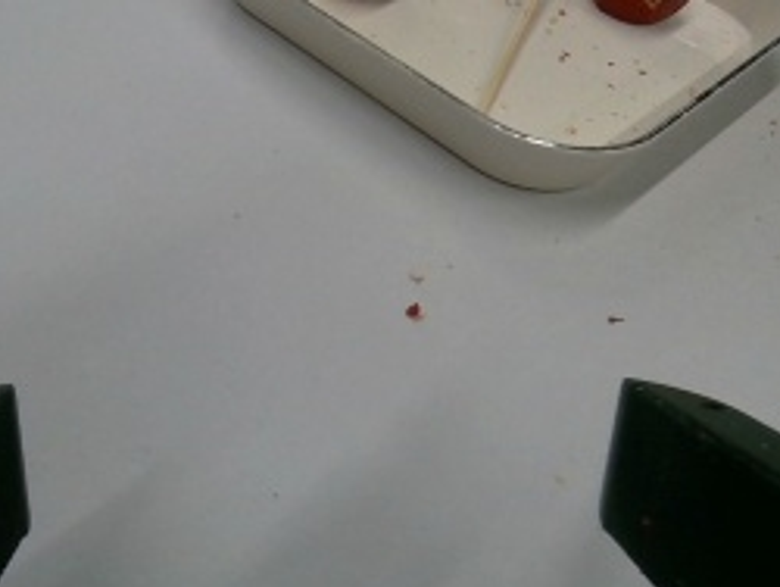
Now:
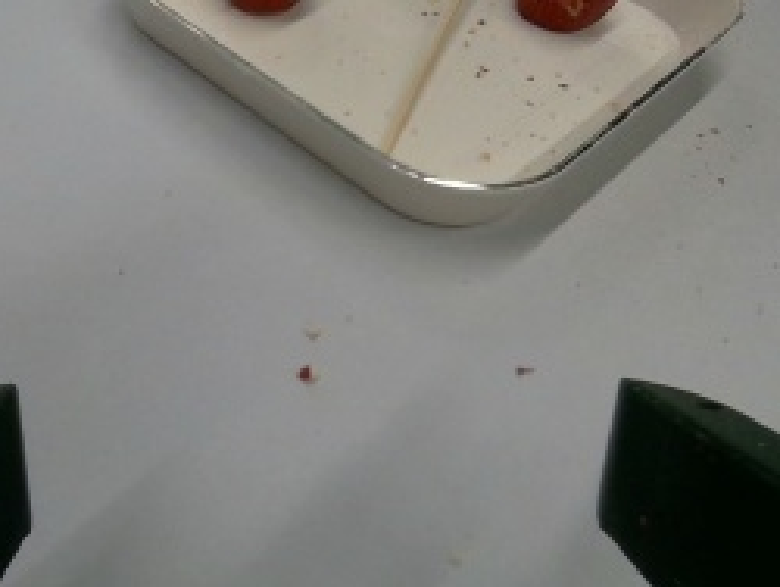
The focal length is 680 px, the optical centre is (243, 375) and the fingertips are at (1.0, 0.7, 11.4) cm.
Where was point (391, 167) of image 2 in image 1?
[491, 126]
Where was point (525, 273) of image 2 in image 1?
[611, 235]
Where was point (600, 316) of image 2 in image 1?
[684, 277]
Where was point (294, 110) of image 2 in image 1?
[394, 73]
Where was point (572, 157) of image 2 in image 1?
[658, 130]
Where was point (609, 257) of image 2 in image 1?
[691, 225]
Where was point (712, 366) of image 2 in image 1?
out of view
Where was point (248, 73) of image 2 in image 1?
[352, 40]
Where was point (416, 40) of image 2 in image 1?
[502, 25]
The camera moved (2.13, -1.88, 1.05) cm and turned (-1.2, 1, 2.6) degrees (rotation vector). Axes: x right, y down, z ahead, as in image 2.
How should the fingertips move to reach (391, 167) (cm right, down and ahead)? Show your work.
Match in image 1: (491, 126)
Lens distortion: small
Corrected for the turn = (491, 126) rotated by (1.2, -1, -2.6) degrees = (468, 101)
Disparity in x = 468 - 391 = 77 px
Pixels from centre = 468 - 243 = 225 px
Depth = (focal length × move right - pixels from centre × move ahead) / disparity = (680 × 2.13 - 225 × 1.05) / 77 = (1448.4 - 236.25) / 77 = 1212.15 / 77 = 15.7 cm
Right of the camera = (x - centre x) × depth / focal length = (391 - 243) × 15.7 / 680 = 3.4 cm
Down from the camera = (y - centre y) × depth / focal length = (167 - 375) × 15.7 / 680 = -4.8 cm
From the fingertips = (right, down, depth) - fingertips = (3.4, -4.8, 15.7) - (1.0, 0.7, 11.4) = (2.4, -5.5, 4.3) cm
Between the fingers? no
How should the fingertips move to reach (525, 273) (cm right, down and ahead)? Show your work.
Match in image 1: (611, 235)
Lens distortion: small
Corrected for the turn = (611, 235) rotated by (1.2, -1, -2.6) degrees = (591, 205)
Disparity in y = 205 - 273 = -68 px
Pixels from centre = 205 - 375 = -170 px
Depth = (focal length × move down - pixels from centre × move ahead) / disparity = (680 × (-1.88) - (-170) × 1.05) / (-68) = (-1278.4 - (-178.5)) / (-68) = -1099.9 / (-68) = 16.2 cm
Right of the camera = (x - centre x) × depth / focal length = (525 - 243) × 16.2 / 680 = 6.7 cm
Down from the camera = (y - centre y) × depth / focal length = (273 - 375) × 16.2 / 680 = -2.4 cm
From the fingertips = (right, down, depth) - fingertips = (6.7, -2.4, 16.2) - (1.0, 0.7, 11.4) = (5.7, -3.1, 4.8) cm
Between the fingers? no
